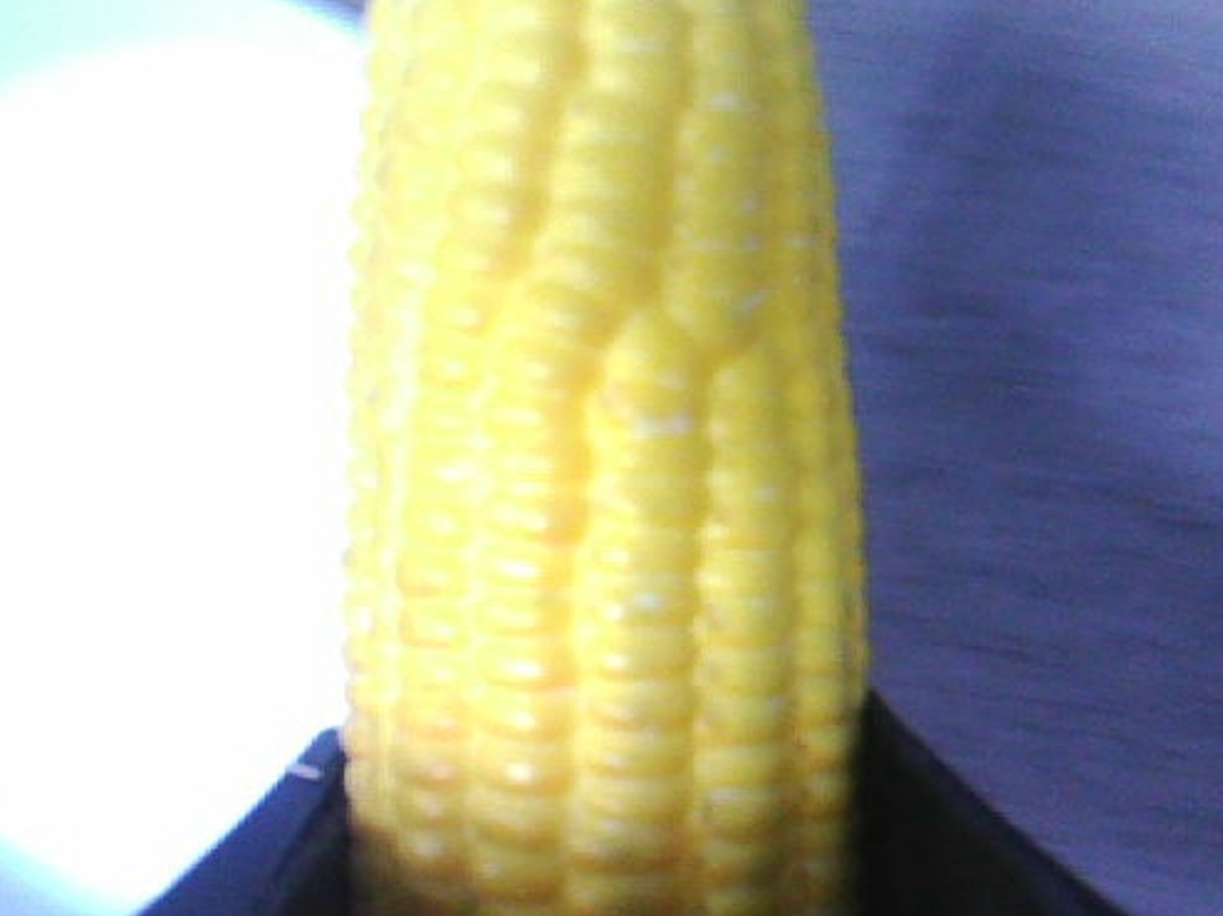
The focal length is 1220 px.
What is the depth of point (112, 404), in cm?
23.3
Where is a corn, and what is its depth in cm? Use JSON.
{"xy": [607, 654], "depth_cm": 8.6}
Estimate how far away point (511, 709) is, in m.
0.087
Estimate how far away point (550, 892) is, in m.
0.086
